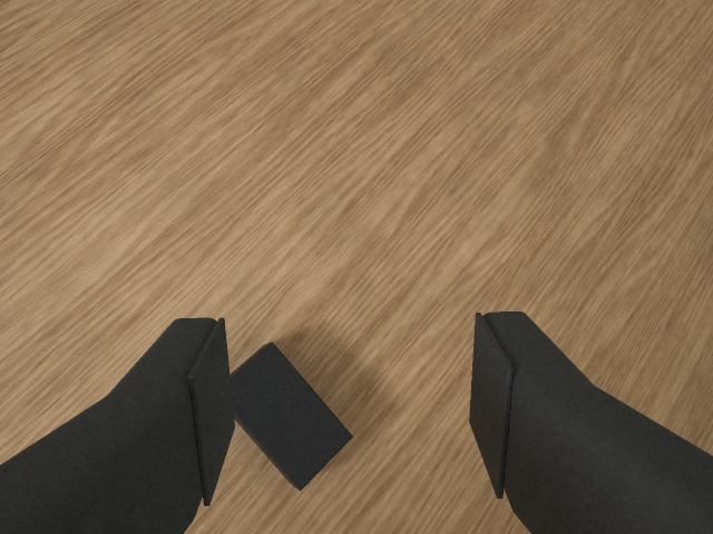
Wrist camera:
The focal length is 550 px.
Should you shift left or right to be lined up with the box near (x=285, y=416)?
Confirmed: left.
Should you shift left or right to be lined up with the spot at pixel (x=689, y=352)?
Confirmed: right.
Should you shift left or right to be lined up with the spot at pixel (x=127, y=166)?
Confirmed: left.
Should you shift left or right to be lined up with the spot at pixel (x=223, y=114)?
Confirmed: left.
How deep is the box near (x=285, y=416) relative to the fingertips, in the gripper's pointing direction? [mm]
The box near (x=285, y=416): 171 millimeters.
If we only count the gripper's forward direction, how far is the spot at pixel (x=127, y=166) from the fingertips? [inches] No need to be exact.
Estimated 10 inches.
